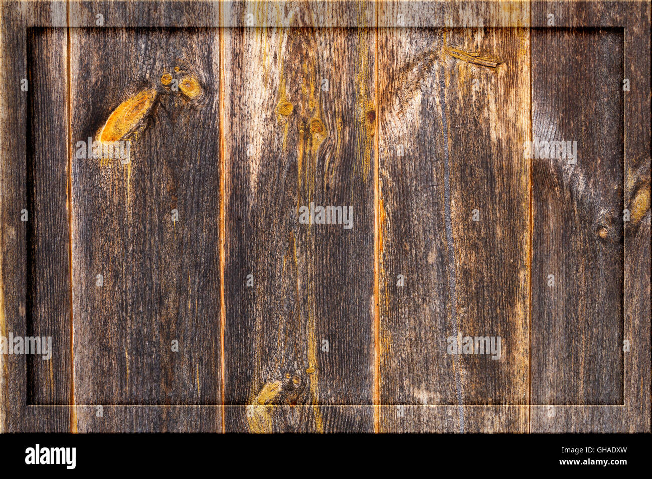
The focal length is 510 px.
Operator: Ignore everything else; how wide is the vertical wooden plank at (292, 254) (mm)? A rough figure will do.
Robot: 131 millimeters
